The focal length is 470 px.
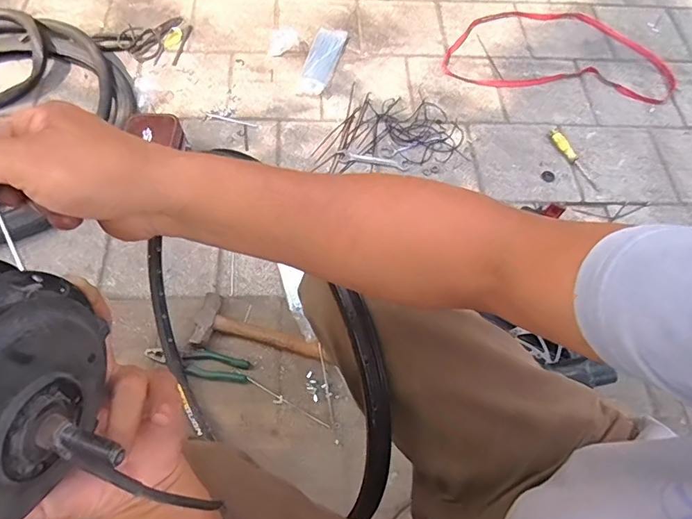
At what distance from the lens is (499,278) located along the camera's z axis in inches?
12.67

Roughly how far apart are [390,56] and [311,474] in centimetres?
103.7

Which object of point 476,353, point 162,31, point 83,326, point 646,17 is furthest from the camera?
point 646,17

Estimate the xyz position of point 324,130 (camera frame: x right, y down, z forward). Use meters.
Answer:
(-0.058, -0.327, 1.189)

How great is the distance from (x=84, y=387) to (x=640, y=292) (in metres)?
0.307

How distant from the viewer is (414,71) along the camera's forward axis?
1.277 m

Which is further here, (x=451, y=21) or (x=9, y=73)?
(x=451, y=21)

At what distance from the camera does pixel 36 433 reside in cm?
23.5

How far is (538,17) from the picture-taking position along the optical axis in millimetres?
1426

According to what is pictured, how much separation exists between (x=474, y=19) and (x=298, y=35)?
51.4 cm

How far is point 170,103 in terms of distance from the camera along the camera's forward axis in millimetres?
1161

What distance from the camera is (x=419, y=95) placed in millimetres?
1258

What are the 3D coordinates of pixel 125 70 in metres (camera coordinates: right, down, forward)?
(-0.585, -0.501, 1.195)

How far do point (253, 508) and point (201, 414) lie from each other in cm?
52.5

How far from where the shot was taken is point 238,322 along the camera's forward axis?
933mm

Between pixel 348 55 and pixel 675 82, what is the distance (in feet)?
2.988

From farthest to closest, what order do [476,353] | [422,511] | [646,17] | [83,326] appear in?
1. [646,17]
2. [422,511]
3. [476,353]
4. [83,326]

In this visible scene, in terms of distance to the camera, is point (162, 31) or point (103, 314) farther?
point (162, 31)

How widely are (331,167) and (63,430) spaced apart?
3.145ft

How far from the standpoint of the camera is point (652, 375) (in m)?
0.262

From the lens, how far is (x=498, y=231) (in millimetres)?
313

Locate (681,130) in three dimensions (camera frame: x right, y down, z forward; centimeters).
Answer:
(87.2, -34.0, 129.9)

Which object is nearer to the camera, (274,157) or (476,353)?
(476,353)
